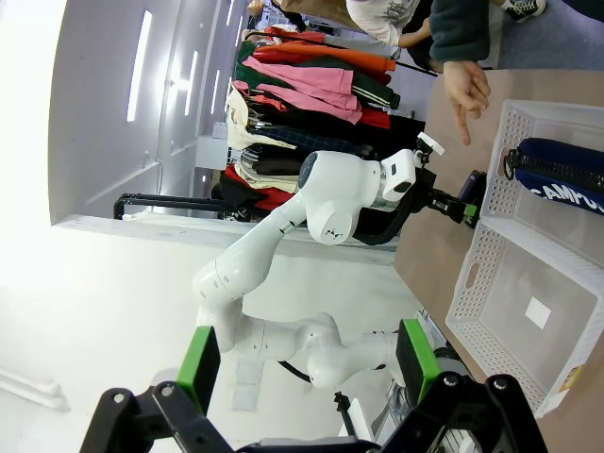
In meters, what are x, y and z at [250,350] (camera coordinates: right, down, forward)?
(-0.145, 0.306, 0.852)

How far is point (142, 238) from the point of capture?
181.6 cm

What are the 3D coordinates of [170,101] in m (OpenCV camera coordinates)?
(-1.710, -1.661, 3.871)

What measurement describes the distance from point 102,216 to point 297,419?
227.8 centimetres

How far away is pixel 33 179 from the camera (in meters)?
1.633

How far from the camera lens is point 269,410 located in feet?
7.367

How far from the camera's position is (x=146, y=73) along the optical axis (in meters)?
2.916

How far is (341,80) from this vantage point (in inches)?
62.71

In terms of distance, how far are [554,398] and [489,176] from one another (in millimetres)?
367

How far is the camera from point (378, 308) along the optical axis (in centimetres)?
212.2

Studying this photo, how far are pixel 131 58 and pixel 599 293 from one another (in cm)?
331.1

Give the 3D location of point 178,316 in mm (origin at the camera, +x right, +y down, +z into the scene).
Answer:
(-780, 511, 1963)

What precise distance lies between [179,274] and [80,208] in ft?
3.484

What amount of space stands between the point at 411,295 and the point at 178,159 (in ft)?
13.214

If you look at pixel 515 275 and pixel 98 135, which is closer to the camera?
pixel 515 275

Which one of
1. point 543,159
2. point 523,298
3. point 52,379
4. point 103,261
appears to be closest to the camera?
point 543,159

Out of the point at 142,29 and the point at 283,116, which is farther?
the point at 142,29

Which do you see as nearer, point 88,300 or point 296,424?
point 88,300

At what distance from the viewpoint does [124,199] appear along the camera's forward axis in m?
2.063

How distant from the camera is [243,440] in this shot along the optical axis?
2.343 m

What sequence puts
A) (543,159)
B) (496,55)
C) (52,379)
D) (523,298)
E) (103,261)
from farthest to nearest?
1. (52,379)
2. (103,261)
3. (496,55)
4. (523,298)
5. (543,159)

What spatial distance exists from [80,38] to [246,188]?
1.553 m

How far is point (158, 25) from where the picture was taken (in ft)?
9.321
